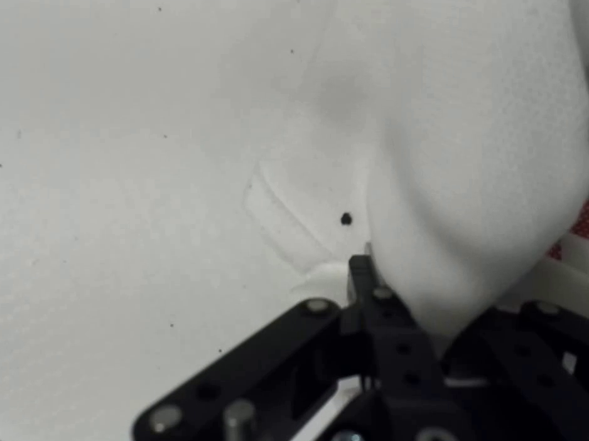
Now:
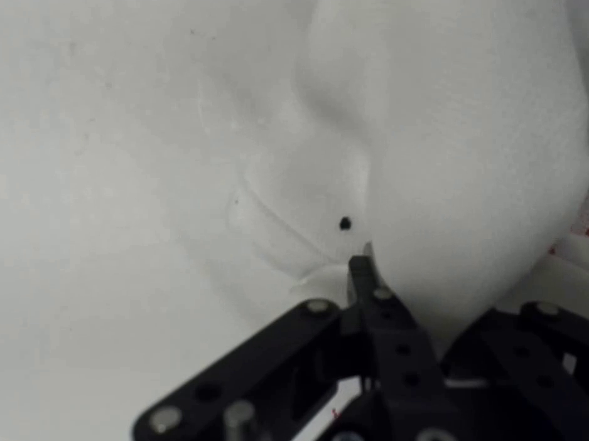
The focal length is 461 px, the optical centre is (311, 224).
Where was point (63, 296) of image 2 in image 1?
out of view
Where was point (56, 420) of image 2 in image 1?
out of view
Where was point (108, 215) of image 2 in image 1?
hidden
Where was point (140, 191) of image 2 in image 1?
hidden
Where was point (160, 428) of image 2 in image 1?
on the gripper
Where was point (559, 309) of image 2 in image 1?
on the gripper
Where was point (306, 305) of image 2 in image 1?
on the gripper
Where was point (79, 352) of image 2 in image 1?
out of view
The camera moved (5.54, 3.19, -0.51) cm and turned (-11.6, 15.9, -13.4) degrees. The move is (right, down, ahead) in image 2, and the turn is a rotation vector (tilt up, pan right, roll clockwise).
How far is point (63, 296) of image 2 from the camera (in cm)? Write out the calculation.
In image 1: out of view, so can't triangulate
Depth by eye ≈ 23.1 cm
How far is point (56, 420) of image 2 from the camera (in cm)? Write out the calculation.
In image 1: out of view, so can't triangulate
Depth by eye ≈ 25.9 cm
